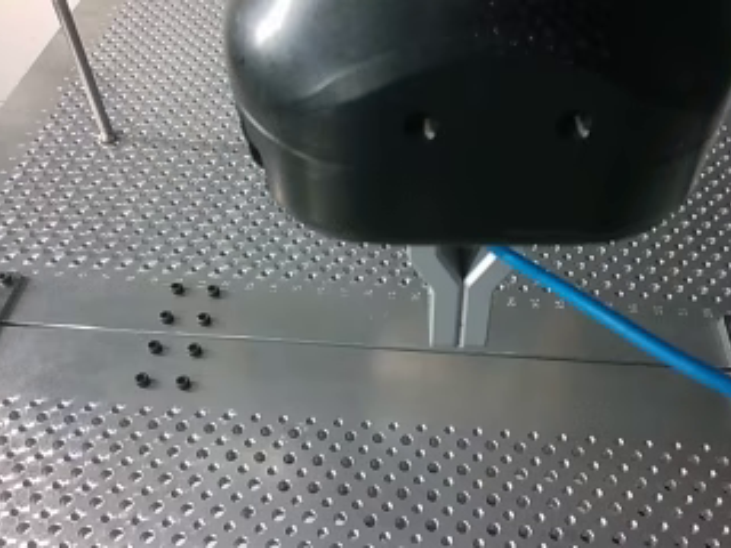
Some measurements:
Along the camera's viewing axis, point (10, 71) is 181.3 cm out.
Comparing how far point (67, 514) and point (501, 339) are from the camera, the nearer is point (67, 514).
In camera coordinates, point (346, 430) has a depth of 49.3 cm.
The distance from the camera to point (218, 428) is 49.8 cm.
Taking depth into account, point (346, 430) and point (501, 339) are 14.5 cm apart.
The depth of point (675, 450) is 47.4 cm.
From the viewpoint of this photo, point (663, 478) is 46.0 cm away.
